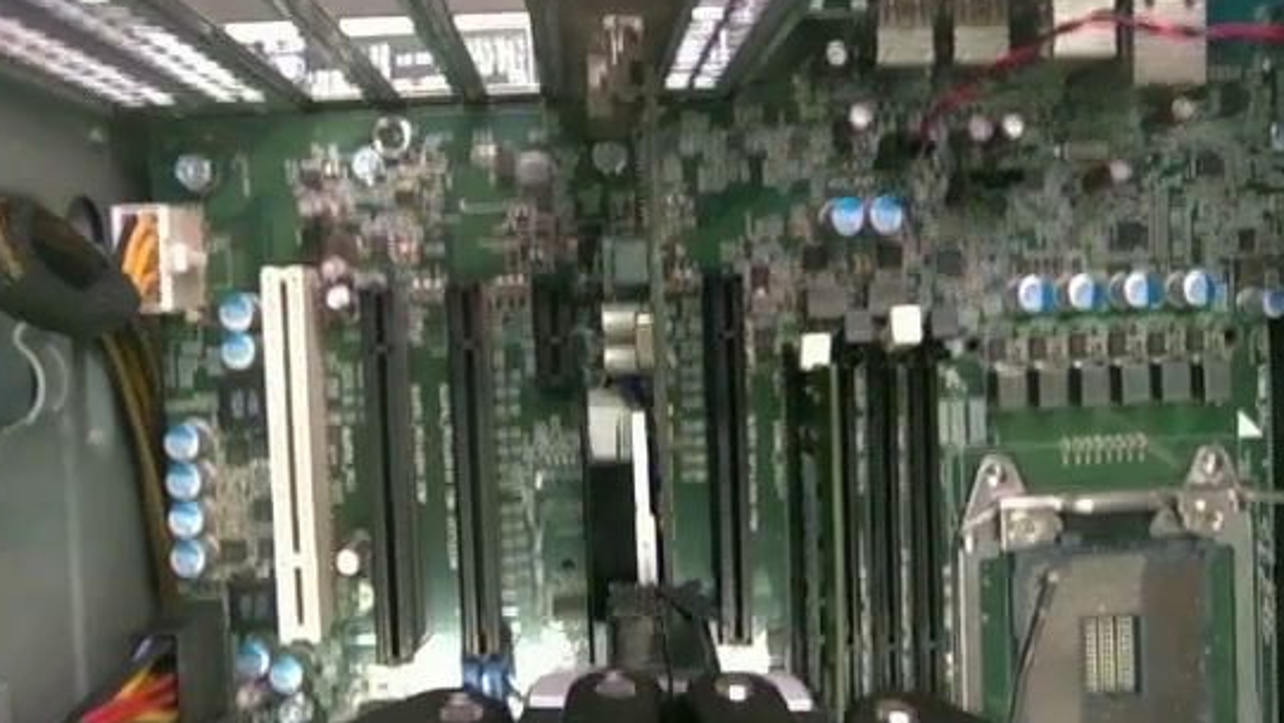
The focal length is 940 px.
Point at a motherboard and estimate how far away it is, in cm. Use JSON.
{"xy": [878, 348], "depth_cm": 22.4}
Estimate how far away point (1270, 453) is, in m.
0.235
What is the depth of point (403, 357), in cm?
22.5
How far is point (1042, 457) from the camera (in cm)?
23.2
